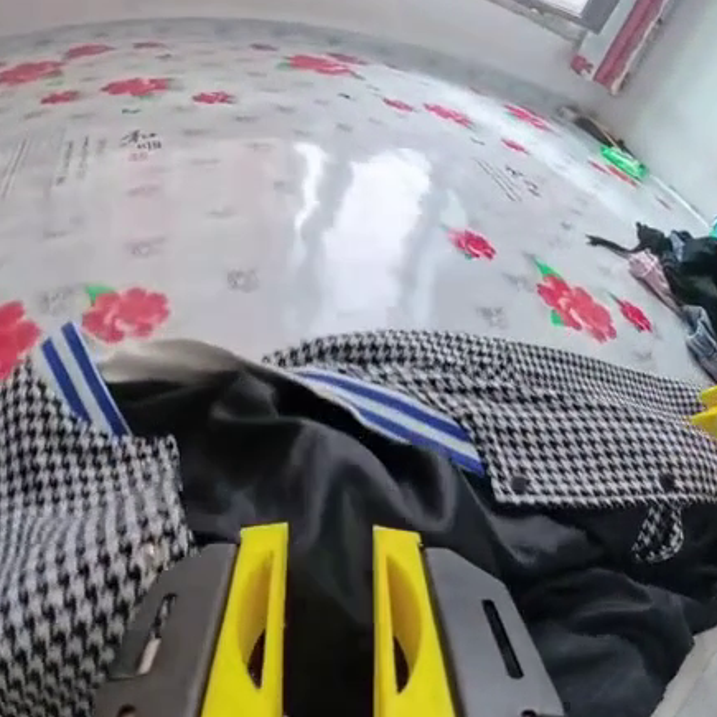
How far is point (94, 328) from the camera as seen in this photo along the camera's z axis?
40.7 centimetres

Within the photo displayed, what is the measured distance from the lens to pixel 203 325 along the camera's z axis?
0.437 meters

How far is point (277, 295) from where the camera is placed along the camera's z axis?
0.491 metres

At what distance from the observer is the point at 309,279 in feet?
1.717

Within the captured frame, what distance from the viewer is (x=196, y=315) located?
1.463ft

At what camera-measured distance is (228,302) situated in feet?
1.536

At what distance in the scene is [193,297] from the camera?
0.464 metres

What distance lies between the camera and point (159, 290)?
0.461m

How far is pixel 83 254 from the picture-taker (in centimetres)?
48.3
